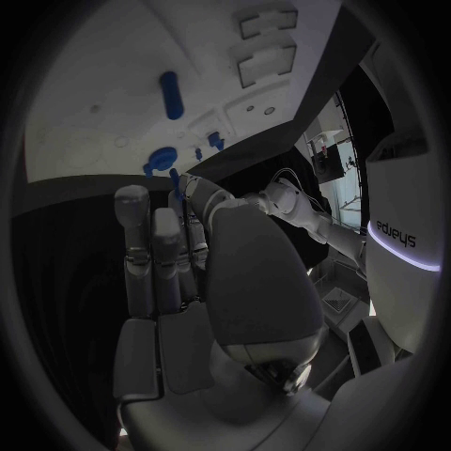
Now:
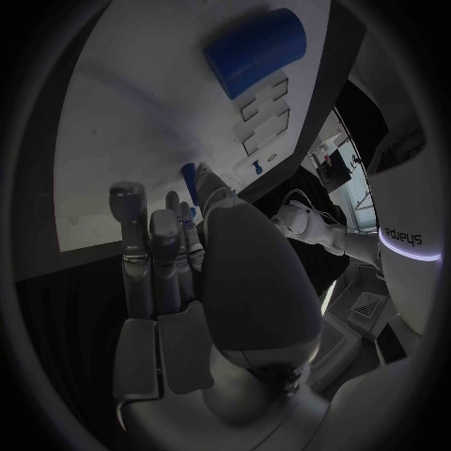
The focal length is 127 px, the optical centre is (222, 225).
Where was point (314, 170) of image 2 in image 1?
[309, 157]
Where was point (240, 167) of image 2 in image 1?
[232, 108]
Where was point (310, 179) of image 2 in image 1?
[303, 164]
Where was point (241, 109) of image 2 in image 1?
[241, 22]
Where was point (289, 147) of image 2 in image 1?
[289, 109]
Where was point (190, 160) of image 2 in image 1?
[173, 68]
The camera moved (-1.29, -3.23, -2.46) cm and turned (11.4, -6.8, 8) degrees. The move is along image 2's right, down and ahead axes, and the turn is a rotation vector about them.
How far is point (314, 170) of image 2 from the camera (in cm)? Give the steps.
Match in image 1: (309, 157)
Lens distortion: too large to triangulate
Depth ≈ 139.4 cm
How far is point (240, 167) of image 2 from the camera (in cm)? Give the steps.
Match in image 1: (232, 108)
Lens distortion: too large to triangulate
Depth ≈ 22.3 cm
